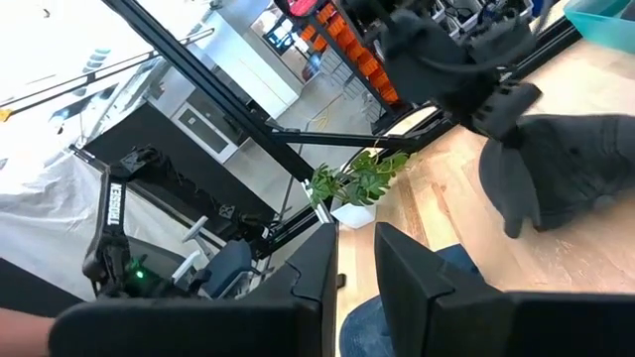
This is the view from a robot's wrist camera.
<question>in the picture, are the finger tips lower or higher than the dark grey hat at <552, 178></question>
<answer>lower</answer>
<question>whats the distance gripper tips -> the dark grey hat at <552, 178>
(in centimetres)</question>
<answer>32.2</answer>
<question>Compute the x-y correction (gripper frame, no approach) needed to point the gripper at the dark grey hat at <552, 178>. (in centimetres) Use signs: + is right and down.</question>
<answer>23.2, 5.8</answer>
